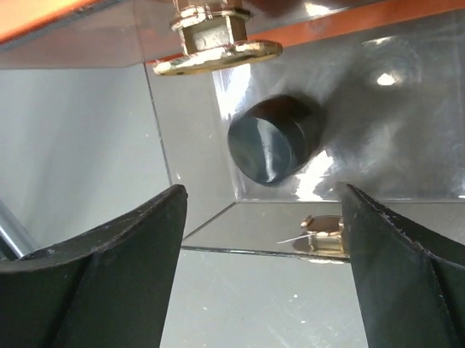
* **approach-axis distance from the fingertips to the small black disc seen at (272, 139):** 1.4 cm
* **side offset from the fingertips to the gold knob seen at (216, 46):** 1.3 cm to the left
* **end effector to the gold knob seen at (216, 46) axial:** 0.8 cm
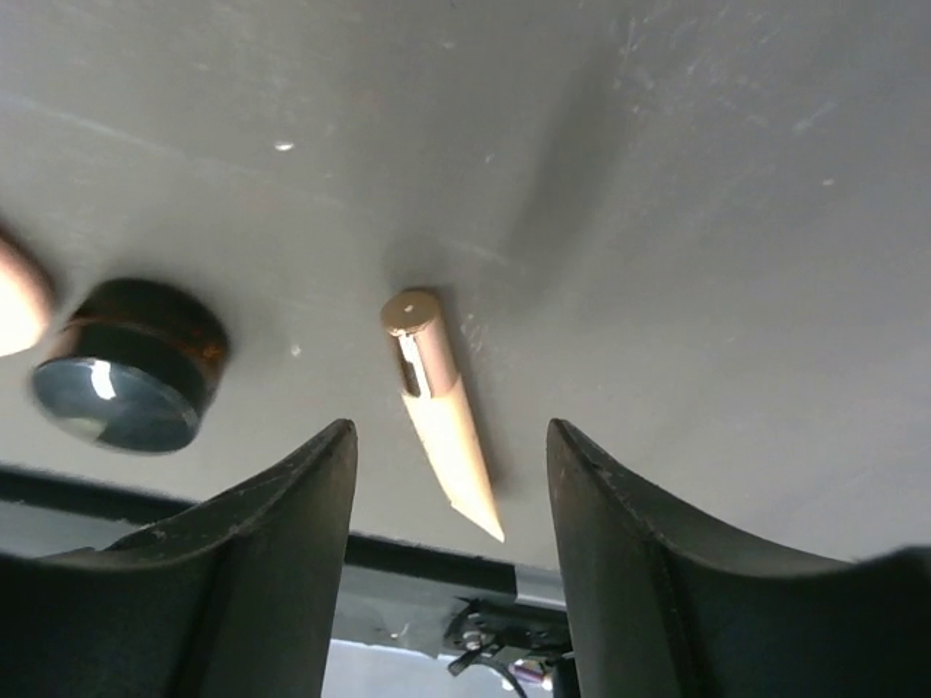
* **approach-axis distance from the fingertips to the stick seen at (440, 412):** 1.9 cm
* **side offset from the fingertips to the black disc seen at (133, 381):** 8.5 cm to the left
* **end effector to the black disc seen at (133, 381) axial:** 1.1 cm
